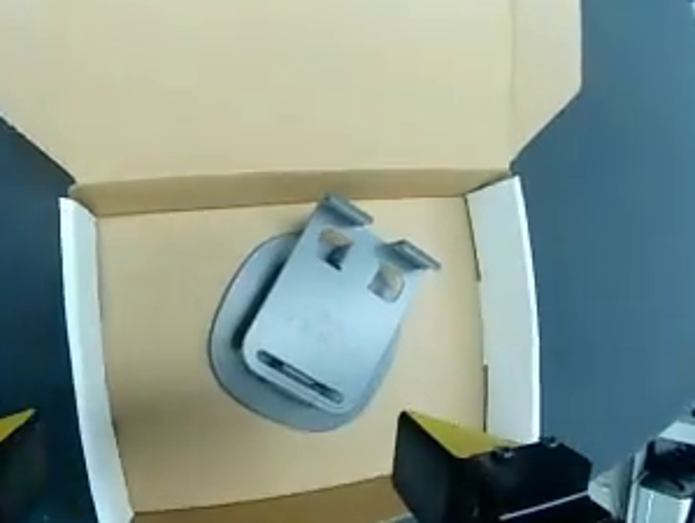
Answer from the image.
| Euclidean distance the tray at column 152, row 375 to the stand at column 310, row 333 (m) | 0.071 |
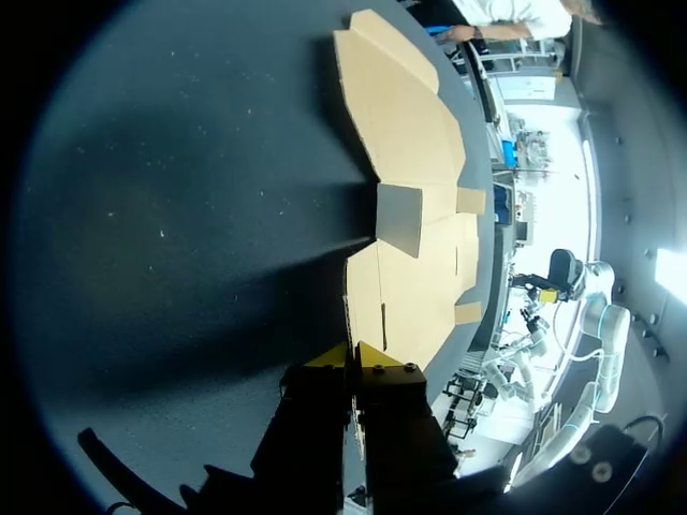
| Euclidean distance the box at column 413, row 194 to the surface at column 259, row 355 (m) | 0.119 |
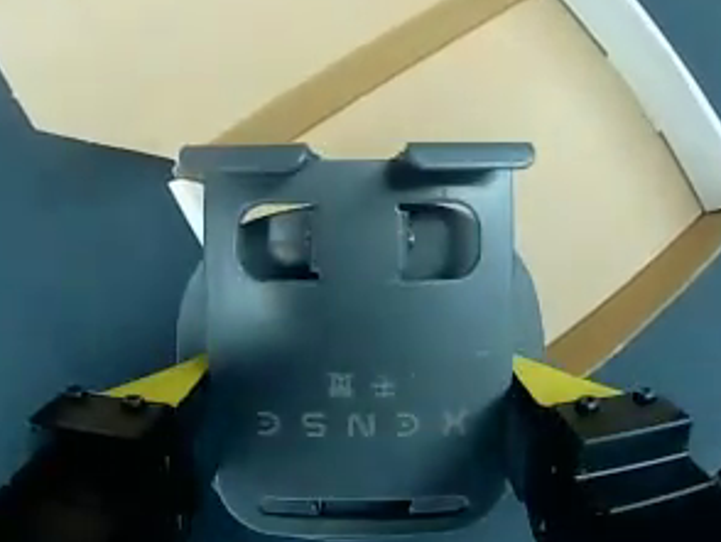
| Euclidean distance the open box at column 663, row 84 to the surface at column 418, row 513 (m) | 0.201 |
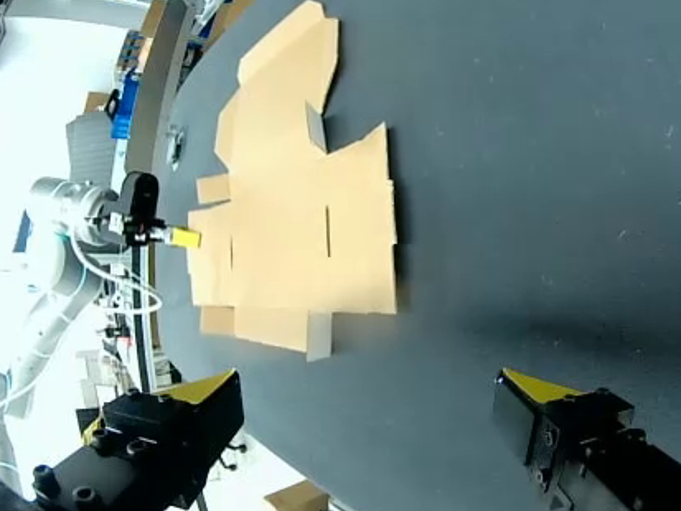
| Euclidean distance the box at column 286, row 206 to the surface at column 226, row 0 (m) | 2.541 |
